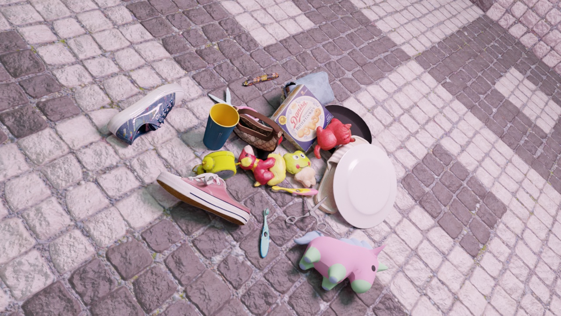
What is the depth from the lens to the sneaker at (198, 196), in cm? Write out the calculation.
Edges: (159, 174), (250, 213)
Actual span parallel to the image plane ≈ 23.8 cm
Span in the image = √((250 - 159)² + (213 - 174)²) = 99 px
Focal length ≈ 400 px
Distance = focal length · actual span / span in the image = 400 · 23.8 / 99 = 96.2 cm
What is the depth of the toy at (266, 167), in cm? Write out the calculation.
Edges: (238, 164), (285, 164)
Actual span parallel to the image plane ≈ 12.7 cm
Span in the image = 285 - 238 = 47 px
Distance = focal length · actual span / span in the image = 400 · 12.7 / 47 = 108.1 cm
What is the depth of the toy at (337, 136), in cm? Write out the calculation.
Edges: (313, 151), (351, 132)
Actual span parallel to the image plane ≈ 12.1 cm
Span in the image = √((351 - 313)² + (151 - 132)²) = 42 px
Distance = focal length · actual span / span in the image = 400 · 12.1 / 42 = 115.2 cm
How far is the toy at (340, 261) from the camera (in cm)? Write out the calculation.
Edges: (304, 252), (387, 269)
Actual span parallel to the image plane ≈ 21.0 cm
Span in the image = √((387 - 304)² + (269 - 252)²) = 85 px
Distance = focal length · actual span / span in the image = 400 · 21.0 / 85 = 98.8 cm
